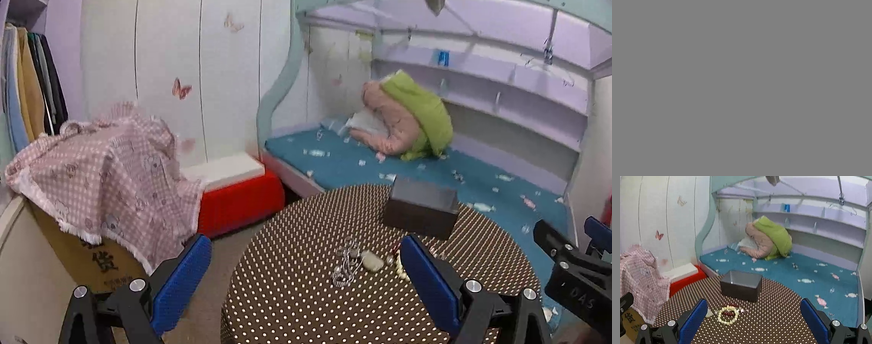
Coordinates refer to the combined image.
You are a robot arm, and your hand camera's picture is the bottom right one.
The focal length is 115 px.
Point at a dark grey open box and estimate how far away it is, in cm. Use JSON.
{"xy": [742, 285], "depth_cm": 38.8}
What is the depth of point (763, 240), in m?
1.415
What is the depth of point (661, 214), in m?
0.960
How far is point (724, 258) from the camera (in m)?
1.483
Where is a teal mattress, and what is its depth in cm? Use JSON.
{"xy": [791, 272], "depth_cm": 118.3}
